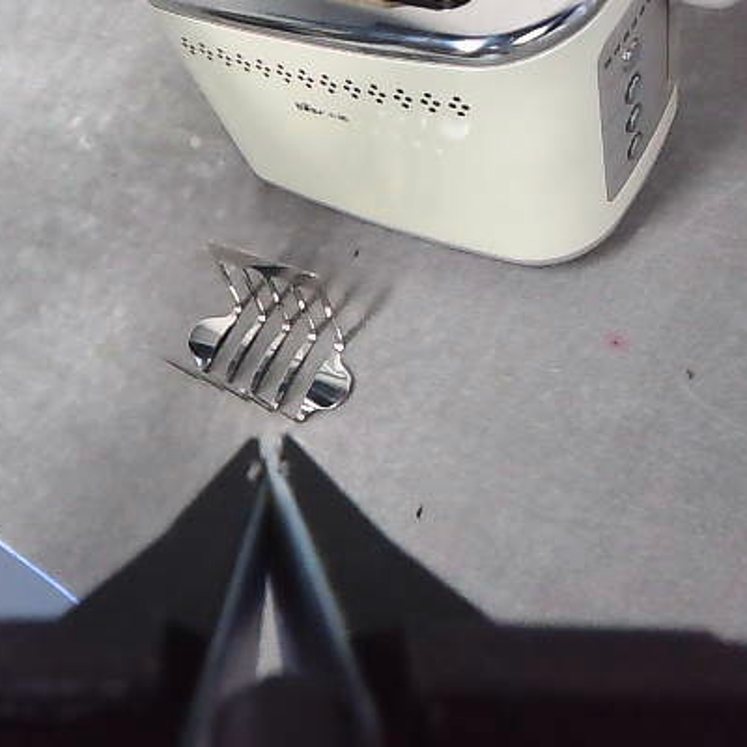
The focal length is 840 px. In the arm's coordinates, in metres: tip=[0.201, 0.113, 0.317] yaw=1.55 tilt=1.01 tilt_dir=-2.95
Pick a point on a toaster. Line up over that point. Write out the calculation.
Toaster: at (443, 131)
Where the gripper would land: below the picture
Offset right in the picture ≈ 0.026 m
Offset up in the picture ≈ 0.232 m
Picture right, in the arm's axes = (cos(yaw), sin(yaw)) = (cos(1.55), sin(1.55)) = (0.021, 1.000)
Picture up, in the arm's axes = (-sin(yaw), cos(yaw)) = (-1.000, 0.021)
Move = offset right × picture right + offset up × picture up = 0.026 × (0.021, 1.000) + 0.232 × (-1.000, 0.021) = (-0.231, 0.031) m
Goal = tip + move = (0.201, 0.113) + (-0.231, 0.031) = (-0.030, 0.144) m
Distance to move = √((-0.231)² + 0.031²) = 0.233 m
Lined up before the move (within 0.02 m)? 0.233 ≥ 0.02, so no
